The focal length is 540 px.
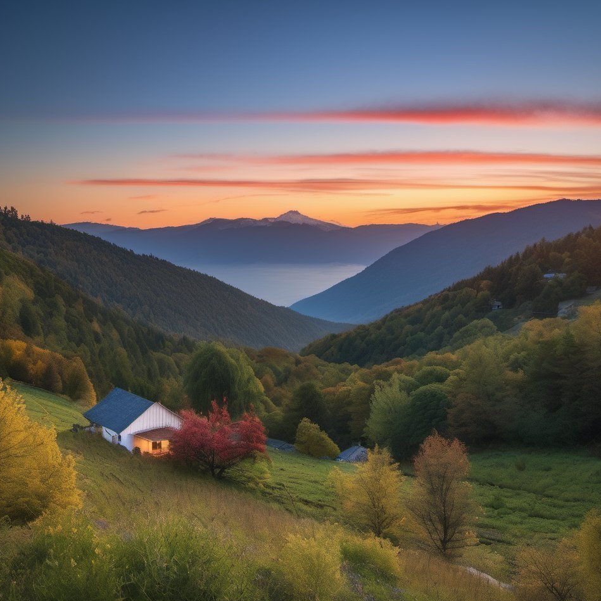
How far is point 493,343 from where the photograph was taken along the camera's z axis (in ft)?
210

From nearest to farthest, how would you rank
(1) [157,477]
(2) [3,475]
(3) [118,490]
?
(2) [3,475], (3) [118,490], (1) [157,477]

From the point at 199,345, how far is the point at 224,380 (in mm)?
5658

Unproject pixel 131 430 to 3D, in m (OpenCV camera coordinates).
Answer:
(-12.33, 9.54, 39.55)

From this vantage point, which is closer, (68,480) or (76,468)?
(68,480)

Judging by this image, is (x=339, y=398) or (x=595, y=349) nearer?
(x=595, y=349)

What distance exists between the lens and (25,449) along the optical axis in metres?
17.0

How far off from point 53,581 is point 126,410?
33001 millimetres

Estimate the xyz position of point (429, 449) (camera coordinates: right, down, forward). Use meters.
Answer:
(6.30, 7.27, 26.17)

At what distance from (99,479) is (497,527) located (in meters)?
22.4

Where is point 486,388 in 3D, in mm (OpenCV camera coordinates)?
(17963, 8523, 51762)

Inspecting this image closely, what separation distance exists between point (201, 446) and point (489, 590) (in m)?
20.9

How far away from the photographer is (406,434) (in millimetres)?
55686

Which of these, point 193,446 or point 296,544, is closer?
point 296,544

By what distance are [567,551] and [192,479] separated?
847 inches

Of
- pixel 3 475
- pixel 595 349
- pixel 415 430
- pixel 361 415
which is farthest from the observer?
pixel 361 415

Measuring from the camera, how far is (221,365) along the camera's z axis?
2239 inches

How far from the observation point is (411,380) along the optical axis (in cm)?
6604

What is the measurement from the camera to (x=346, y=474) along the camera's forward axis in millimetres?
29687

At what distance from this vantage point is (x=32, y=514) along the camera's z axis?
55.5 feet

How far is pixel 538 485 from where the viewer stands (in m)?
37.7

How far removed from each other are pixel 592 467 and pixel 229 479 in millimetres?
25411

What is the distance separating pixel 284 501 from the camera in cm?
3320
